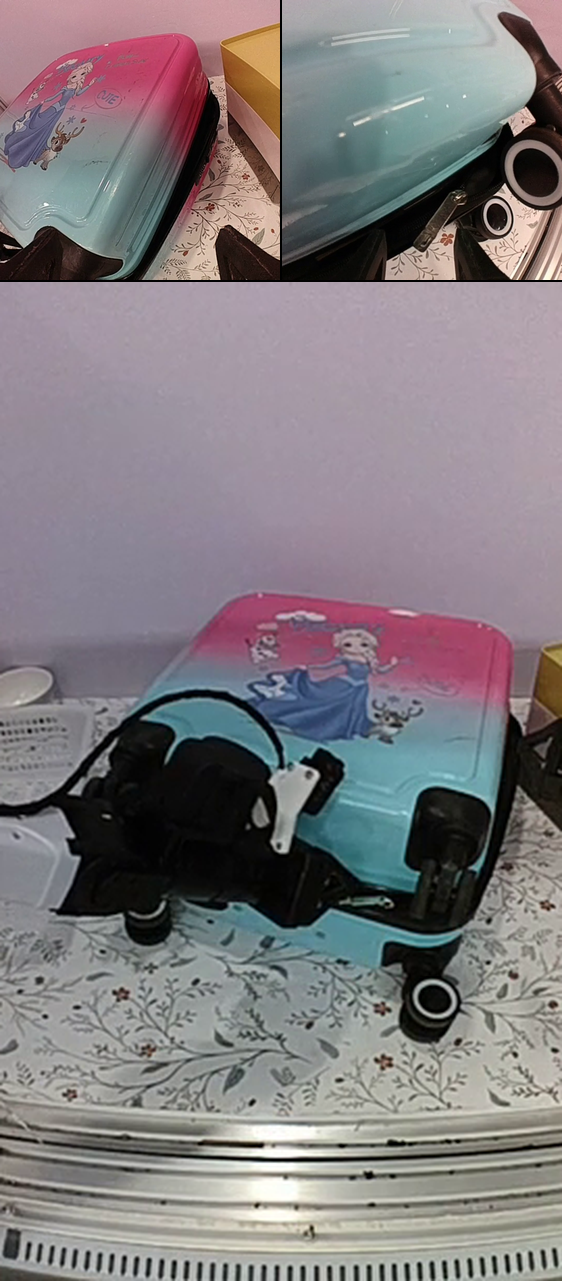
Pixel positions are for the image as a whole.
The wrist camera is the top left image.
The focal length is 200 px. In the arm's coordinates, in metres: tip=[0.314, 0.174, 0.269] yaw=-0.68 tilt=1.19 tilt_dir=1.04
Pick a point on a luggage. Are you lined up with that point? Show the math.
Luggage: pixel (94, 146)
Where the gripper would land if it went straight down: (195, 266)
Gap right in the image ≈ -0.061 m
Gap up in the image ≈ 0.109 m
Image right, in the arm's axes = (cos(yaw), sin(yaw)) = (cos(-0.68), sin(-0.68)) = (0.778, -0.629)
Image up, in the arm's axes = (-sin(yaw), cos(yaw)) = (0.629, 0.778)
Move = gap right × image right + gap up × image up = -0.061 × (0.778, -0.629) + 0.109 × (0.629, 0.778) = (0.021, 0.123) m
New position = tip + move = (0.314, 0.174) + (0.021, 0.123) = (0.335, 0.297) m
Length of the move = √(0.021² + 0.123²) = 0.125 m
Lined up (within 0.02 m)? 0.125 ≥ 0.02, so no
